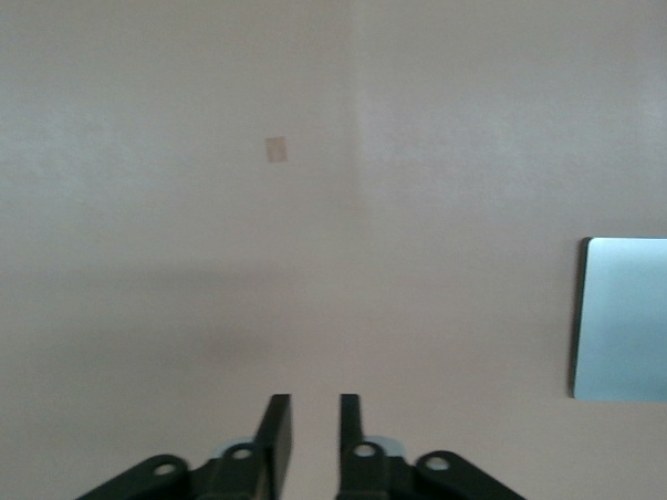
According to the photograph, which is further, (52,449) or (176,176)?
(52,449)

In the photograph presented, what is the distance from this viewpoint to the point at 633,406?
540mm

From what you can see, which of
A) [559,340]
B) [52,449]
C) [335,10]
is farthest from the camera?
[52,449]

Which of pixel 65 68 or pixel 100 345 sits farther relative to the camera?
pixel 100 345

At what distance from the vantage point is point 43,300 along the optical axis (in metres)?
0.54

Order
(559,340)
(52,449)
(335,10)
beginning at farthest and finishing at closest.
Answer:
(52,449) > (559,340) > (335,10)

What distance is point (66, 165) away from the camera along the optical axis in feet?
1.72

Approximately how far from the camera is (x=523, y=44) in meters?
0.49

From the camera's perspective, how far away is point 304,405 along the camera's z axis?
552mm

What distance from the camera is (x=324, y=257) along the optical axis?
0.53 m

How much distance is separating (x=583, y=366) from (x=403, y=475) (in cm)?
52.2

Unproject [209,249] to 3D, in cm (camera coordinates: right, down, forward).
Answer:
(-15.2, -0.1, 53.1)

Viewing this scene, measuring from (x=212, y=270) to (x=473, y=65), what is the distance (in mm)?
397

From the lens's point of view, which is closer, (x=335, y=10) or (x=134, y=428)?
(x=335, y=10)

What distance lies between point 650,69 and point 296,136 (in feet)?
1.38

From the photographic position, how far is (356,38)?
1.633ft

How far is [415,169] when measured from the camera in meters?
0.51

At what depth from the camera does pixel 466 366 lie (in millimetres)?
541

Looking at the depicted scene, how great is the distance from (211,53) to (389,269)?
0.33 meters

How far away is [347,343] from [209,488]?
44.7cm

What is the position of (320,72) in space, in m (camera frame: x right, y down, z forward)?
(-0.015, -0.207, 0.503)

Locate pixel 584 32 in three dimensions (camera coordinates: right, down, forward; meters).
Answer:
(0.291, -0.252, 0.490)

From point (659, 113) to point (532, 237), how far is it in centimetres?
20.5
